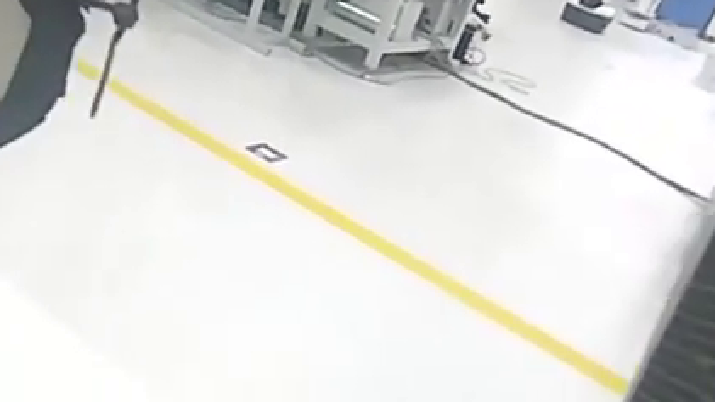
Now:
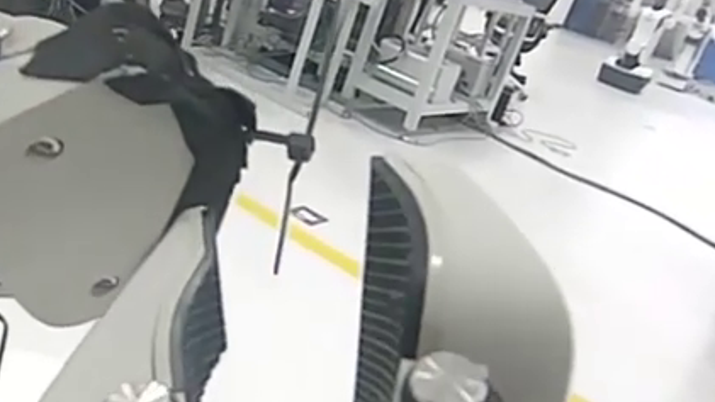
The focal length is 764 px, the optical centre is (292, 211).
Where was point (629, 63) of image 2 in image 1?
[592, 2]
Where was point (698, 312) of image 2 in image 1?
[645, 244]
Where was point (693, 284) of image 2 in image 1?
[642, 217]
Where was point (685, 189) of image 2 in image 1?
[641, 127]
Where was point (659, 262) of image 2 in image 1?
[613, 197]
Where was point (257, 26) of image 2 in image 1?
out of view
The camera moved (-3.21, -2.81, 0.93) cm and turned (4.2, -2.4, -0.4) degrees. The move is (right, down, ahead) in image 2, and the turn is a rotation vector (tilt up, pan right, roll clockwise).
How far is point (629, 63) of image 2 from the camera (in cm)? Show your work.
In image 1: (592, 2)
Lens distortion: small
Corrected for the turn = (592, 2) rotated by (-4.2, 2.4, 0.4) degrees = (625, 60)
Disparity in x = 625 − 629 = -4 px, too small to triangulate
Depth by eye ≈ 628.8 cm
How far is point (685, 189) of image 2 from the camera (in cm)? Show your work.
In image 1: (641, 127)
Lens distortion: small
Corrected for the turn = (641, 127) rotated by (-4.2, 2.4, 0.4) degrees = (679, 185)
Disparity in x = 679 − 685 = -6 px, too small to triangulate
Depth by eye ≈ 451.6 cm
